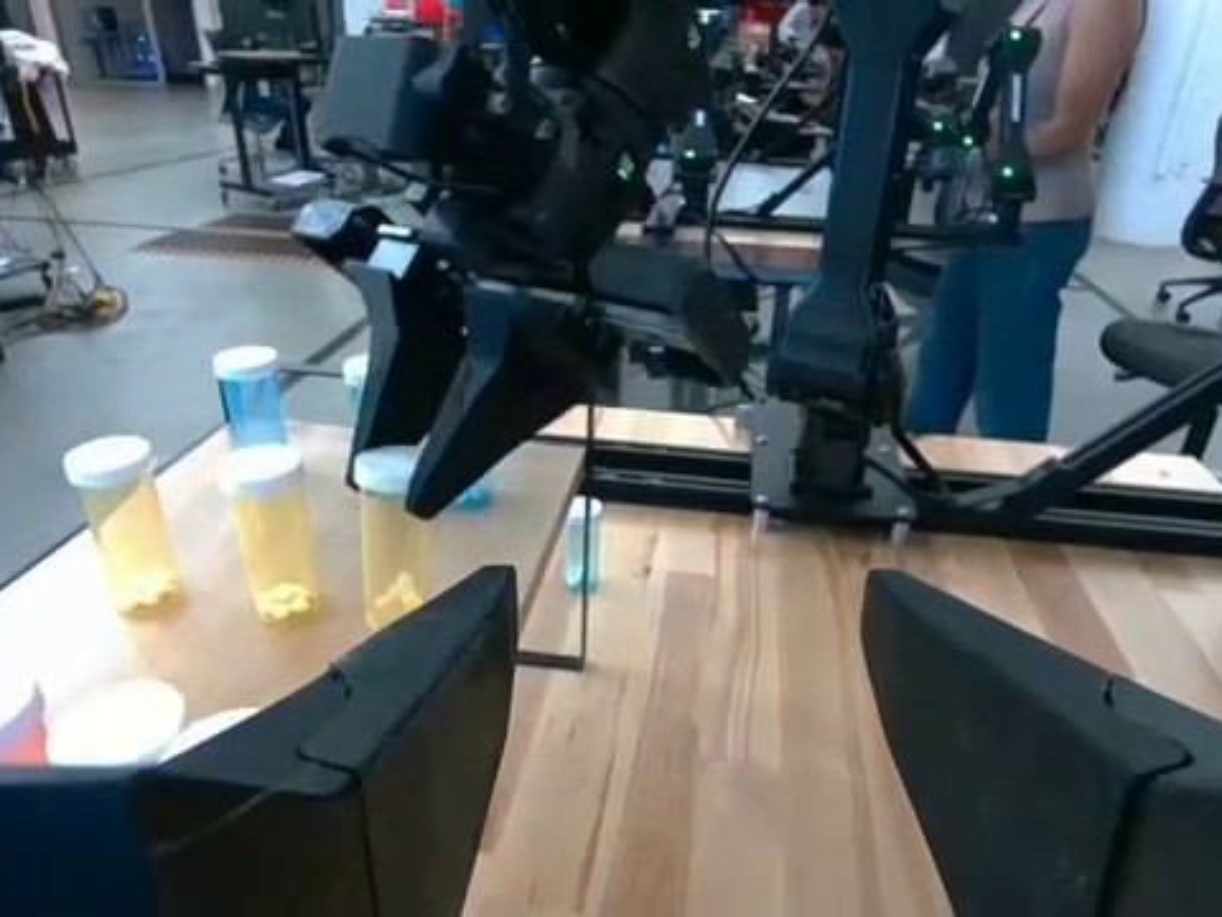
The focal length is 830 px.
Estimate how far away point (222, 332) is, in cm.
333.7
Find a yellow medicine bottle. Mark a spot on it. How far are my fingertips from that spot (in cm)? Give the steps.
Where the fingertips would meet: pixel (708, 610), depth ≈ 11.0 cm
Yellow medicine bottle: pixel (108, 467), depth ≈ 27.9 cm
Forward = object depth − fingertip depth = 27.9 − 11.0 = 16.9 cm
Right of the fingertips ≈ -18.9 cm
Down from the fingertips ≈ -1.8 cm
Total distance = √(forward² + right² + down²) = √(16.9² + (-18.9)² + (-1.8)²) = 25.4 cm
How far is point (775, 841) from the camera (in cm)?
39.1
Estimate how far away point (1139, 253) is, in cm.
464.7
